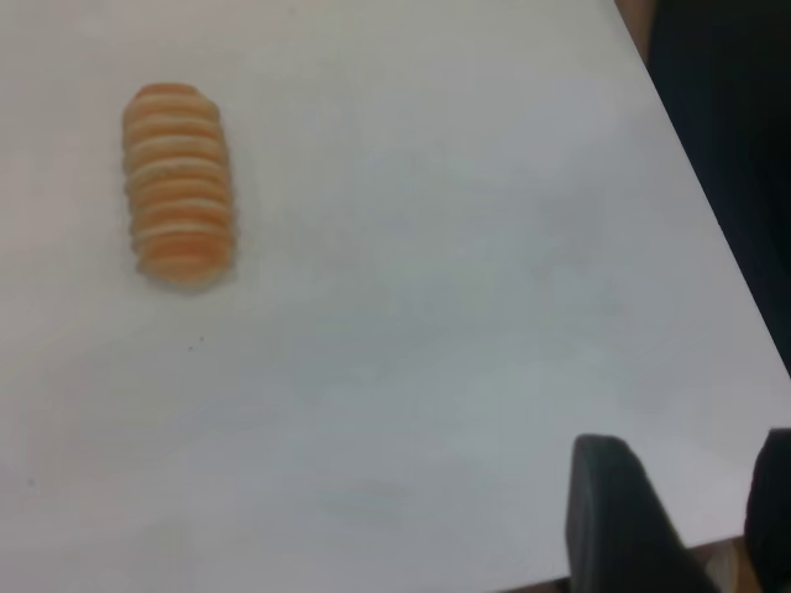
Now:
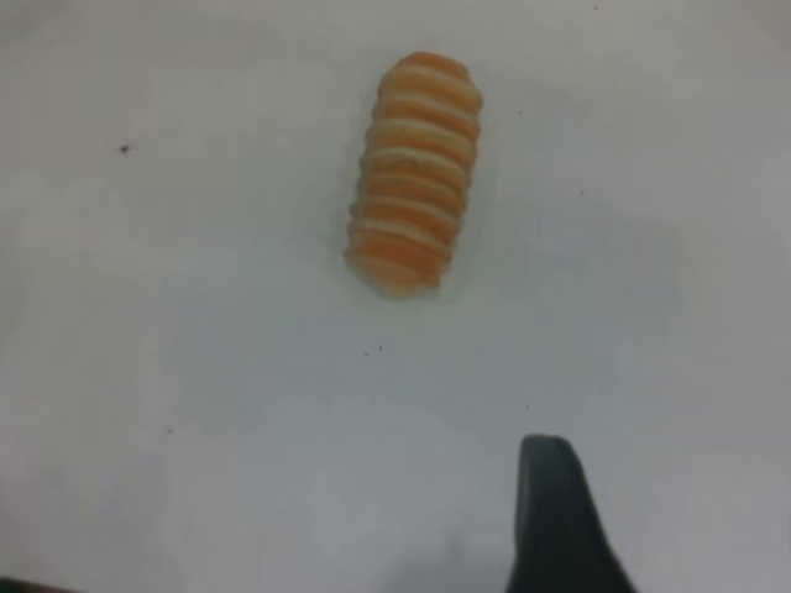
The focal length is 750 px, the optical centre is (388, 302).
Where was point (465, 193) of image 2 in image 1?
[227, 183]
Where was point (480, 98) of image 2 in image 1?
[213, 105]
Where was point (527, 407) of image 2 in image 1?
[344, 336]
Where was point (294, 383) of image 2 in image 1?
[133, 395]
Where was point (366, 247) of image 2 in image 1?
[150, 252]
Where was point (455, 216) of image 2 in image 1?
[223, 203]
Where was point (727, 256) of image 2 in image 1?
[465, 160]
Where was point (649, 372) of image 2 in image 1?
[435, 271]
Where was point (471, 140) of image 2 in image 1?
[216, 139]
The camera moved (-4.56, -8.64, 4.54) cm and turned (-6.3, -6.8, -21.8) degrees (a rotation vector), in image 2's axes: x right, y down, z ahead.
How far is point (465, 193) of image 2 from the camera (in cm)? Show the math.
Match in image 1: (227, 183)
Lens distortion: small
With the camera's turn undone = (227, 183) rotated by (6.3, 6.8, 21.8) degrees = (385, 65)
Parallax in y = 65 − 193 = -128 px
Pixels from centre = 65 − 302 = -237 px
Depth = (focal length × move down − pixels from centre × move ahead) / parallax = (750 × (-8.64) − (-237) × 4.54) / (-128) = (-6480 − (-1075.98)) / (-128) = -5404.02 / (-128) = 42.2 cm
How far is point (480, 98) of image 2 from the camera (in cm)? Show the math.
Match in image 1: (213, 105)
Lens distortion: small
With the camera's turn undone = (213, 105) rotated by (6.3, 6.8, 21.8) degrees = (401, -17)
Parallax in y = -17 − 98 = -115 px
Pixels from centre = -17 − 302 = -319 px
Depth = (focal length × move down − pixels from centre × move ahead) / parallax = (750 × (-8.64) − (-319) × 4.54) / (-115) = (-6480 − (-1448.26)) / (-115) = -5031.74 / (-115) = 43.8 cm
